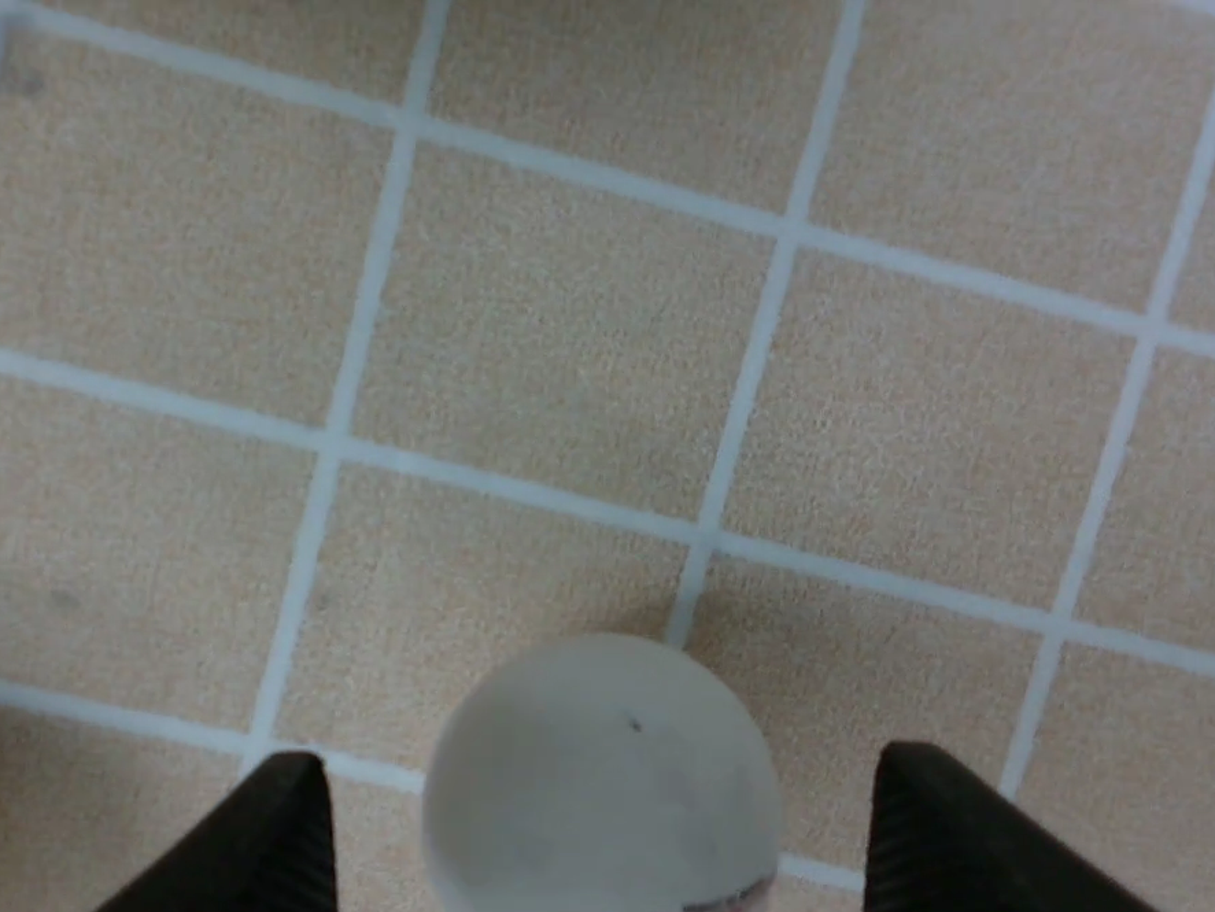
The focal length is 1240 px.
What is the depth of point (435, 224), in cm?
15.0
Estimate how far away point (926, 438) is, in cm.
15.9
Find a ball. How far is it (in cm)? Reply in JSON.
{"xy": [599, 804], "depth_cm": 12.2}
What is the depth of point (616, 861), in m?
0.121
